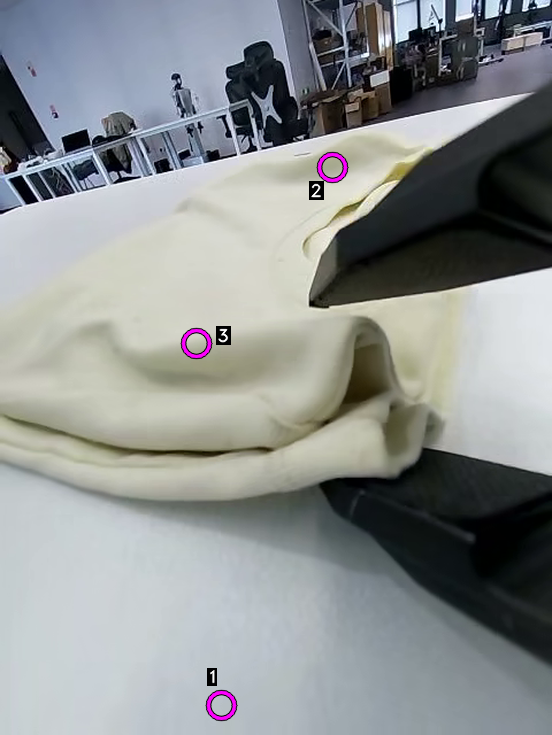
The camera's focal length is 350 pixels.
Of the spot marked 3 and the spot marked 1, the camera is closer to the spot marked 1.
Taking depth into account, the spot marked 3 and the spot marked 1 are 84 millimeters apart.
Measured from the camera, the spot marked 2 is 258 millimeters away.
